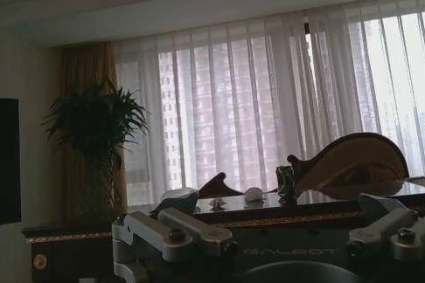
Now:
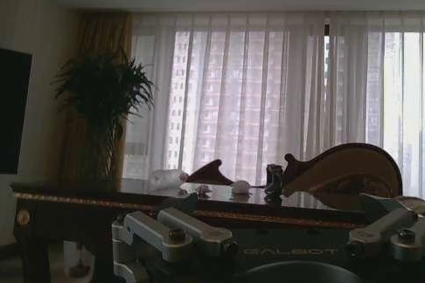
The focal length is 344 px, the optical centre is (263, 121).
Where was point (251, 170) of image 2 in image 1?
[254, 180]
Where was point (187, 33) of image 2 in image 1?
[169, 53]
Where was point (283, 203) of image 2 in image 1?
[298, 203]
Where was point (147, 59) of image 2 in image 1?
[134, 86]
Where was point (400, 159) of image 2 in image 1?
[400, 142]
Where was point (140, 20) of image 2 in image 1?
[121, 48]
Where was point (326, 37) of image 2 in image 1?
[307, 36]
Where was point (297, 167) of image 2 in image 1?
[301, 166]
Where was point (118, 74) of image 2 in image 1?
[108, 104]
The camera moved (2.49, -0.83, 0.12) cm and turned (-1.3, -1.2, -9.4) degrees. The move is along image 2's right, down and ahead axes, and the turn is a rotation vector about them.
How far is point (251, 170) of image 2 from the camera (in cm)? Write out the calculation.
Same point in image 1: (254, 180)
Lens distortion: small
With the camera's turn undone = (254, 180) rotated by (1.3, 1.2, 9.4) degrees = (252, 170)
Parallax in x = 252 − 251 = 1 px, too small to triangulate
Depth ≈ 313.6 cm
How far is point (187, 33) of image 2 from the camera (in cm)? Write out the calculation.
Same point in image 1: (169, 53)
Lens distortion: small
With the camera's turn undone = (169, 53) rotated by (1.3, 1.2, 9.4) degrees = (189, 31)
Parallax in x = 189 − 187 = 2 px, too small to triangulate
Depth ≈ 338.1 cm
